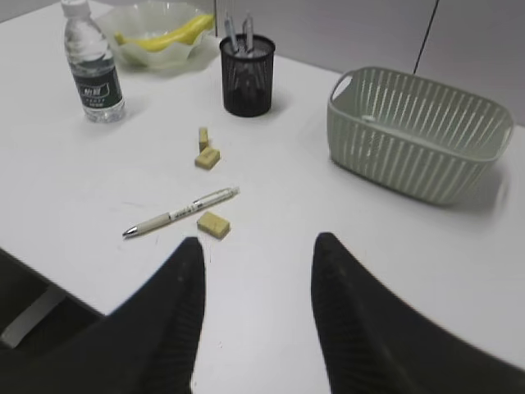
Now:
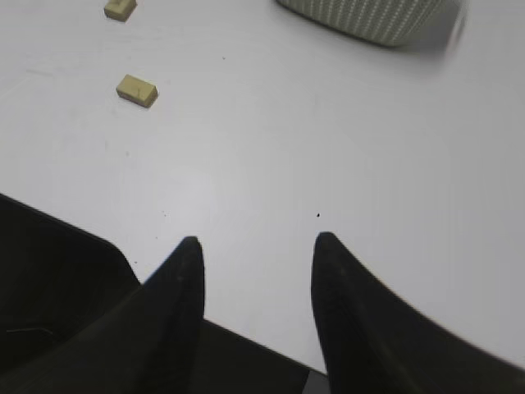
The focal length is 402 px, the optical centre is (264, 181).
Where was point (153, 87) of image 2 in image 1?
[227, 223]
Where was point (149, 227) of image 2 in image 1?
[209, 352]
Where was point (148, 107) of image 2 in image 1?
[221, 238]
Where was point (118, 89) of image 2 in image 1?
[198, 222]
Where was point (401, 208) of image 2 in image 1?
hidden
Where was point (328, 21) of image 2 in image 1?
[380, 180]
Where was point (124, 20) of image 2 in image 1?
[209, 169]
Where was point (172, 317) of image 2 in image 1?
on the gripper
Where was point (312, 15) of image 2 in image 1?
[366, 174]
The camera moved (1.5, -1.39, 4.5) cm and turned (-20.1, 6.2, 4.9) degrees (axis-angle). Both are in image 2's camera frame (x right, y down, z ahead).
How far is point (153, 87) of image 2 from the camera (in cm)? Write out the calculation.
In image 1: (227, 223)
Lens distortion: small
With the camera's turn undone = (227, 223) rotated by (20.1, -6.2, -4.9) degrees = (178, 84)
Disparity in x = 178 - 153 = 25 px
Pixels from centre = 178 - 264 = -86 px
Depth = (focal length * move right - pixels from centre * move ahead) / disparity = (402 * 1.5 - (-86) * 4.5) / 25 = (603 - (-387)) / 25 = 990 / 25 = 39.6 cm
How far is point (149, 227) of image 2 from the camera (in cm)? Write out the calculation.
In image 1: (209, 352)
Lens distortion: small
With the camera's turn undone = (209, 352) rotated by (20.1, -6.2, -4.9) degrees = (178, 209)
Disparity in x = 178 - 149 = 29 px
Pixels from centre = 178 - 264 = -86 px
Depth = (focal length * move right - pixels from centre * move ahead) / disparity = (402 * 1.5 - (-86) * 4.5) / 29 = (603 - (-387)) / 29 = 990 / 29 = 34.1 cm
